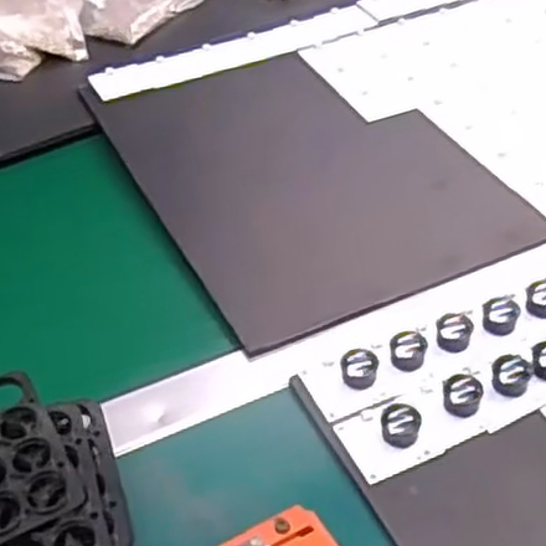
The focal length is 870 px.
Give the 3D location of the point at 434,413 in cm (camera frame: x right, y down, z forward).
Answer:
(9.3, 8.1, 49.9)

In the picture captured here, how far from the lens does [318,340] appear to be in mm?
549

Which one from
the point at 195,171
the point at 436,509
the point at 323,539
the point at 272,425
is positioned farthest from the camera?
the point at 195,171

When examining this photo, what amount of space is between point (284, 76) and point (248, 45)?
5.3 centimetres

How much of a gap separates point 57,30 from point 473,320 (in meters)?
0.498

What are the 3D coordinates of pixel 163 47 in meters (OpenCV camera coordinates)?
(-0.104, -0.212, 0.820)

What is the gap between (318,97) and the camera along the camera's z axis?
764 mm

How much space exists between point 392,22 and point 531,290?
380mm

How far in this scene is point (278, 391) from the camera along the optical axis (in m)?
0.525

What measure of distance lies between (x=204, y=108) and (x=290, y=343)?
0.297 metres

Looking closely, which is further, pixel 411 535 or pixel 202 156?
pixel 202 156

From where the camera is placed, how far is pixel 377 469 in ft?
1.547

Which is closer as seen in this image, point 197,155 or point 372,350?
point 372,350

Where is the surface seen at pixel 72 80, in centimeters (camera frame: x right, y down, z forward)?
(-18.3, -17.6, 79.0)

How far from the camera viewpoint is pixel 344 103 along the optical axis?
750mm

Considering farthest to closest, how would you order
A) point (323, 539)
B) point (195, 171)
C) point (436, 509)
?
point (195, 171), point (436, 509), point (323, 539)

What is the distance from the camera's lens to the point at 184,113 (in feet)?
2.505

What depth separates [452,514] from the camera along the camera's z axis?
0.455 m

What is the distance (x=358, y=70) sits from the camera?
2.575 feet

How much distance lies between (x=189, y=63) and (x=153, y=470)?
16.85 inches

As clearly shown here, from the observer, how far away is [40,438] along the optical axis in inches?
17.51

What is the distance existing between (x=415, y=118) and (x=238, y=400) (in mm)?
325
